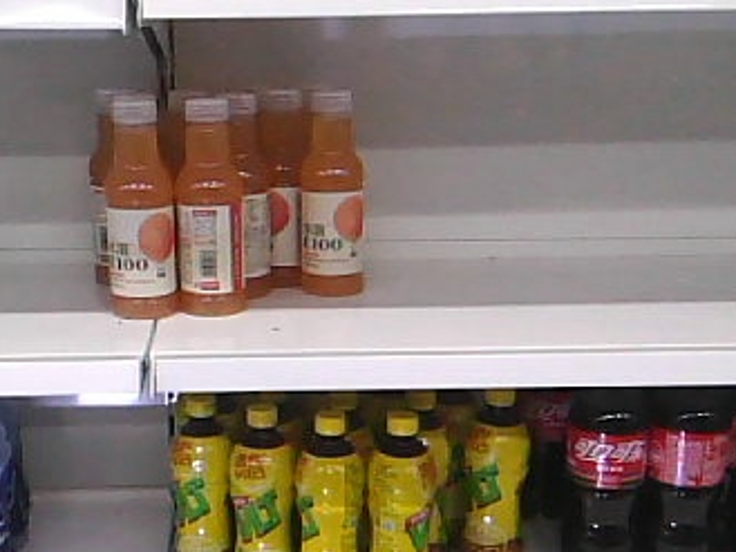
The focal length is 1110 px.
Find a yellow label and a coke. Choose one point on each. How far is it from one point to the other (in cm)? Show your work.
Yellow label: at (200, 459), depth ≈ 108.8 cm
Coke: at (607, 436), depth ≈ 110.2 cm
Gap across the image ≈ 40.4 cm
Depth gap = 110.2 − 108.8 = 1.4 cm
Straight-line distance = √(gap across the image² + depth gap²) = √(40.4² + 1.4²) = 40.4 cm
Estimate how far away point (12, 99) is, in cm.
119.6
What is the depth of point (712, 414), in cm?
110.5
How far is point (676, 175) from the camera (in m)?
1.222
